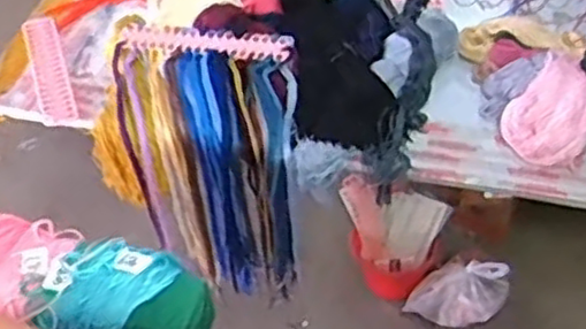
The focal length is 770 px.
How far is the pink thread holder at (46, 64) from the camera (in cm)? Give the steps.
Opposite edges: (37, 17), (63, 125)
Actual span ≈ 19.9 cm
Span in pixels = sqrt((63 - 37)^2 + (125 - 17)^2) = 111 px
Distance from the camera = focal length * actual span / span in pixels = 770 * 19.9 / 111 = 138.0 cm
